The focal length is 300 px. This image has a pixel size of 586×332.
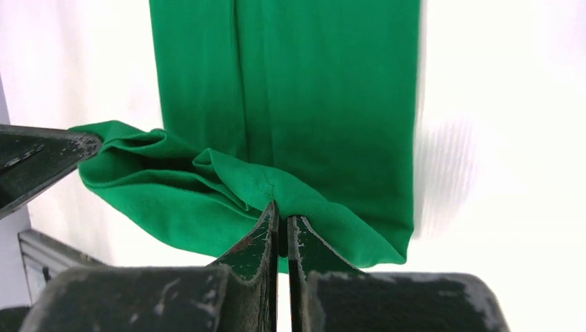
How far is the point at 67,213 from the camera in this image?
0.480 metres

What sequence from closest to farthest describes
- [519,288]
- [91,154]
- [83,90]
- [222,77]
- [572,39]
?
[572,39]
[519,288]
[91,154]
[222,77]
[83,90]

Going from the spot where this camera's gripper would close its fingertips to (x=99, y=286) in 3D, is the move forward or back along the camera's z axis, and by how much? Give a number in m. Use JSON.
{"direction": "back", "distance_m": 0.116}

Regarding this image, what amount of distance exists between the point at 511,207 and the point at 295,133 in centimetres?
15.3

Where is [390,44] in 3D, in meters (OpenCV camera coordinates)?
(0.063, -0.080, 0.194)

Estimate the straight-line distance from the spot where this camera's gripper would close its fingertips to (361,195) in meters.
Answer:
0.091

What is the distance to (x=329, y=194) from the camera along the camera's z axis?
23.4 centimetres

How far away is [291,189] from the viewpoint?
0.146 metres

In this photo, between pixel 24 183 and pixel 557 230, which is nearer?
pixel 557 230

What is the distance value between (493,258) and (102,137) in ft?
0.925

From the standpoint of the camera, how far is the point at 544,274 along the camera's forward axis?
6.94 inches

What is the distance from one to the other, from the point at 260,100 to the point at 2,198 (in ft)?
0.623

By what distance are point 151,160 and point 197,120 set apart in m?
0.079

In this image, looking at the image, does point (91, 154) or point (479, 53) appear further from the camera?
point (91, 154)

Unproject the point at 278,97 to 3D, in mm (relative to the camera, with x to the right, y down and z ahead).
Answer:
(-12, -57, 242)

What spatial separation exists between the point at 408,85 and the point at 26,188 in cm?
26.6

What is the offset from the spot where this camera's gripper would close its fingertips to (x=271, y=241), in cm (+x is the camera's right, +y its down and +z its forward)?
(-0.3, 0.3, -5.3)

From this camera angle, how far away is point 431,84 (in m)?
0.187

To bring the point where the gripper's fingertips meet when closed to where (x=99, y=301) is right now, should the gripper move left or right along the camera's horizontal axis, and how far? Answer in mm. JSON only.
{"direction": "left", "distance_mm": 17}

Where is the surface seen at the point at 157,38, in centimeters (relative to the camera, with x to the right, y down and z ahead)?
(-13.7, -13.0, 29.8)

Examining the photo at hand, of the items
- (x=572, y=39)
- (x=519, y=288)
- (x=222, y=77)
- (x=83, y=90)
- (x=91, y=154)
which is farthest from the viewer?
(x=83, y=90)

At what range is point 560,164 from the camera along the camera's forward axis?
163 millimetres

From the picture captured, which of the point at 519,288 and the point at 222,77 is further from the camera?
the point at 222,77

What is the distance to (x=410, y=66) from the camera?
0.190 meters

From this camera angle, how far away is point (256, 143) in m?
0.263

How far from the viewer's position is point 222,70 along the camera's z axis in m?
0.264
